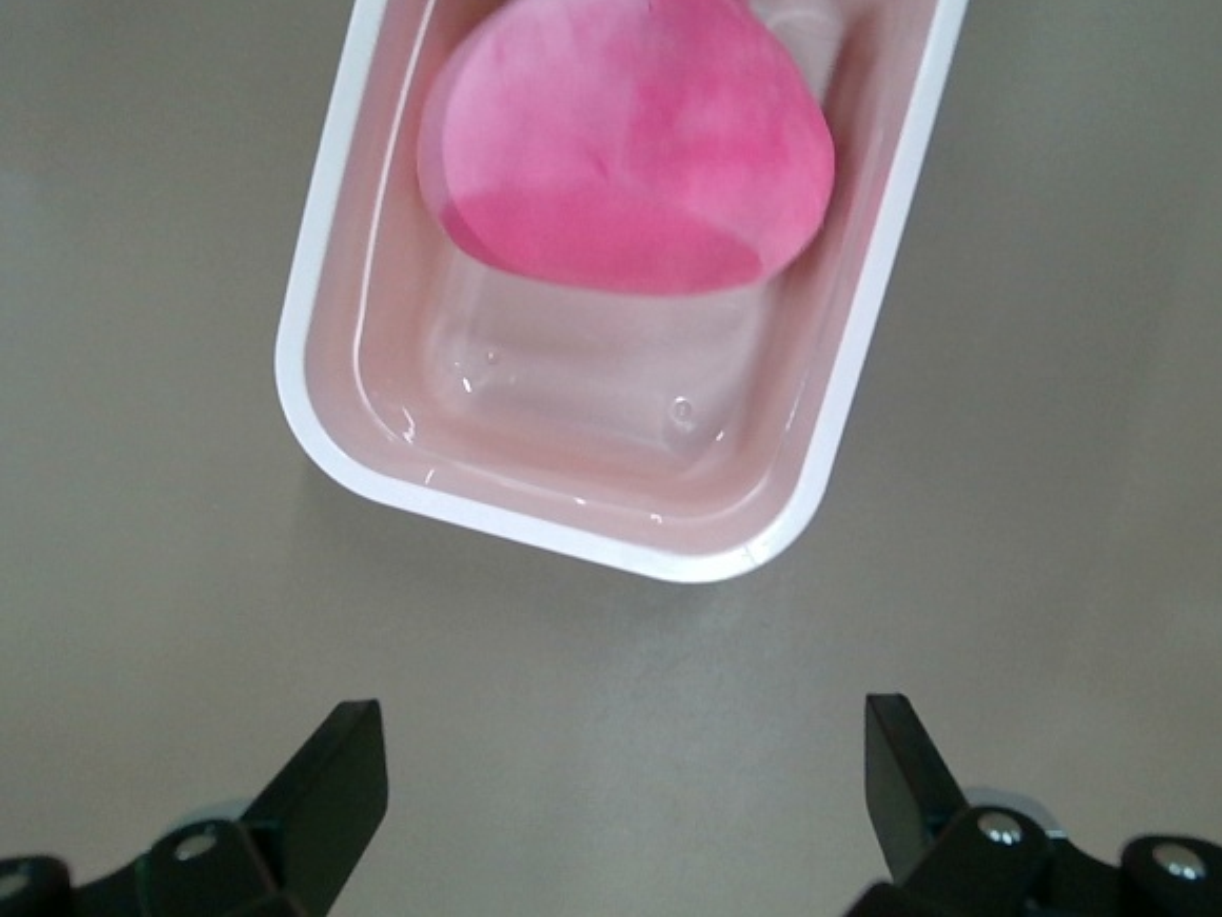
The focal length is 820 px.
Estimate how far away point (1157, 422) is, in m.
0.478
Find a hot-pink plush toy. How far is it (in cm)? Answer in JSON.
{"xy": [624, 135], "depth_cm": 32.4}
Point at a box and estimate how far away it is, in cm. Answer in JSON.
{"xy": [639, 433], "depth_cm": 46.0}
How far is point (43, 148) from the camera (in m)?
0.452
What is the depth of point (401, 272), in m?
0.399
